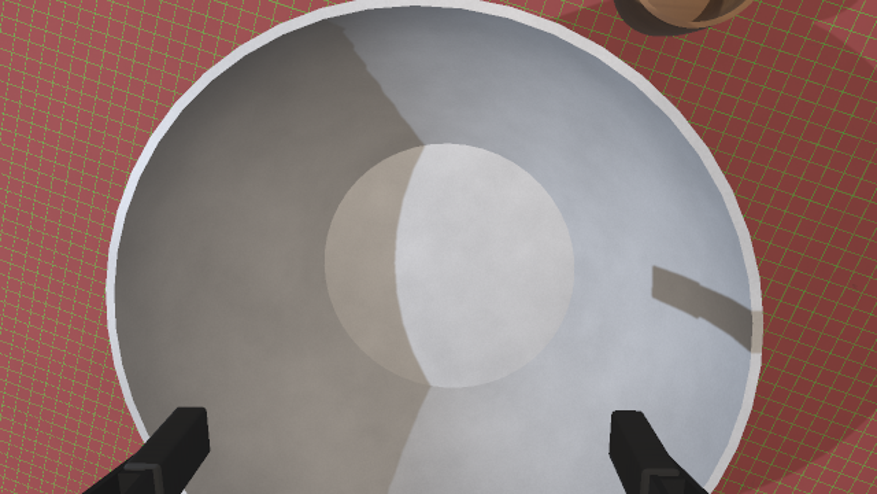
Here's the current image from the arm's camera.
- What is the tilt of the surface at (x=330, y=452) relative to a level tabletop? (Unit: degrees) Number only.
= 63
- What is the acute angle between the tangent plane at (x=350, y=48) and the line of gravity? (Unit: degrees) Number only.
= 19
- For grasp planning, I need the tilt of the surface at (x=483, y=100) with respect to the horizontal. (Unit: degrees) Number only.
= 59
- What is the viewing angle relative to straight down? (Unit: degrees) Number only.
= 15
